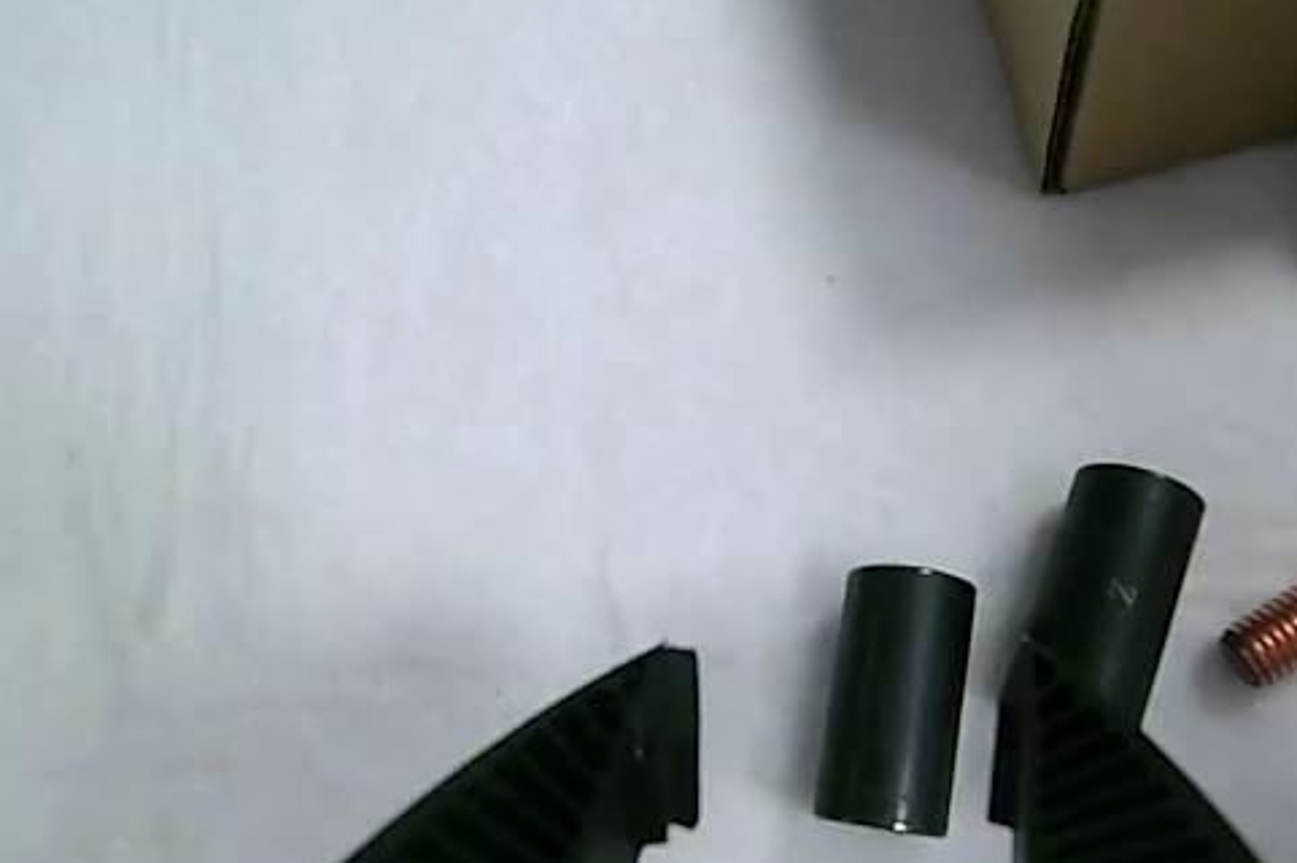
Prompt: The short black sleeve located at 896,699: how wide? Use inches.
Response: Close to 0.7 inches.

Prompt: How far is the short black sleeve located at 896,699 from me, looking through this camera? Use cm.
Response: It's 15.6 centimeters away.

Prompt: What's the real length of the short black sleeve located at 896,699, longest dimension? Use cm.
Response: Best guess, 3.3 centimeters.

